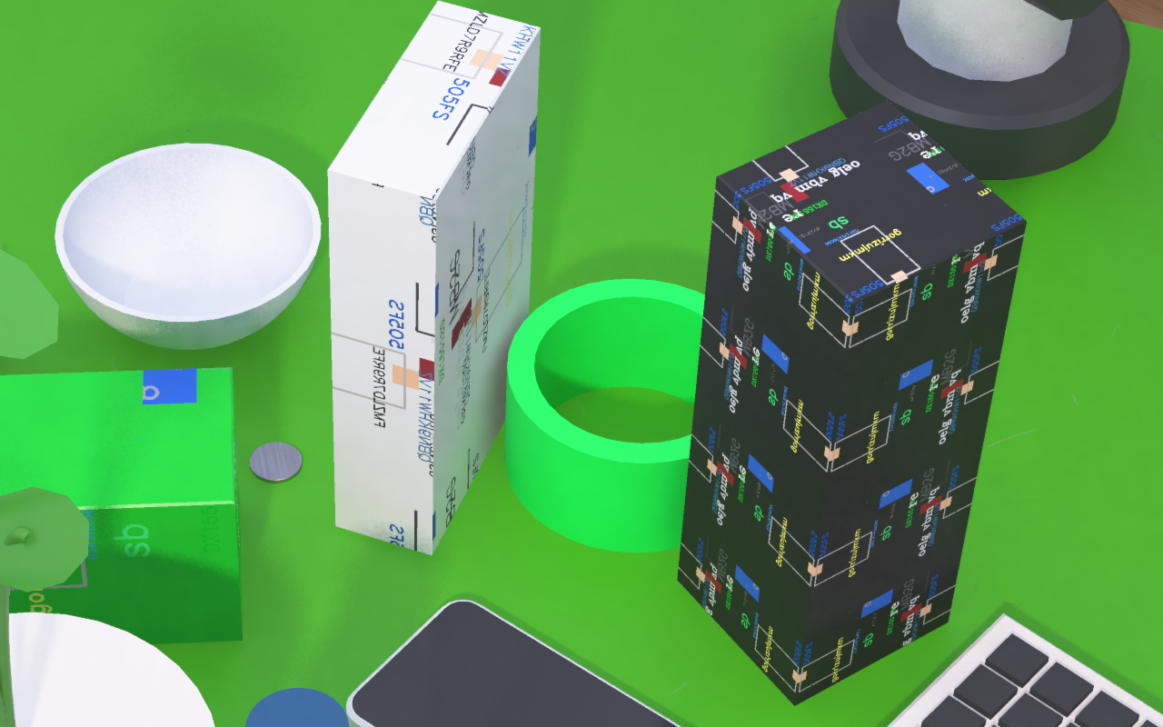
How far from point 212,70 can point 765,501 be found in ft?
1.286

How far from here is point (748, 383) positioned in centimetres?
100.8

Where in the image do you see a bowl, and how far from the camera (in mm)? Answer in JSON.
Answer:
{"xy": [188, 243], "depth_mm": 1219}

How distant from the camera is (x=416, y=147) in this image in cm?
100.7

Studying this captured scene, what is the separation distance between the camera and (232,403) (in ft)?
3.489

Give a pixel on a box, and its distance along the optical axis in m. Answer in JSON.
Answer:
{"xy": [431, 272], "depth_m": 1.014}

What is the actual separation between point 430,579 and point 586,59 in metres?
0.305

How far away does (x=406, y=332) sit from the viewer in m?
1.038

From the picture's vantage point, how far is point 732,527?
1.057 m

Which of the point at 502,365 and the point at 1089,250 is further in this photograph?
the point at 1089,250

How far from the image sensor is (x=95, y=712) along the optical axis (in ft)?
3.012

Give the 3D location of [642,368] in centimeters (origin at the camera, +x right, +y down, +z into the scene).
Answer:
(2.4, 0.2, 117.3)

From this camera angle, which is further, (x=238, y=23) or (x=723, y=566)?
(x=238, y=23)

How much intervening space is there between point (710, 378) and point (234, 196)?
272 mm

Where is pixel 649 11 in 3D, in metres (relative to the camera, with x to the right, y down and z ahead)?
(0.030, -0.155, 1.346)

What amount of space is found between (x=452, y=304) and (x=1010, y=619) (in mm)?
230

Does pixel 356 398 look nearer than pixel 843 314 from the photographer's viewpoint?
No

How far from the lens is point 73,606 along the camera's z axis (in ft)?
3.479

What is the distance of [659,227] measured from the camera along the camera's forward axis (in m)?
1.246
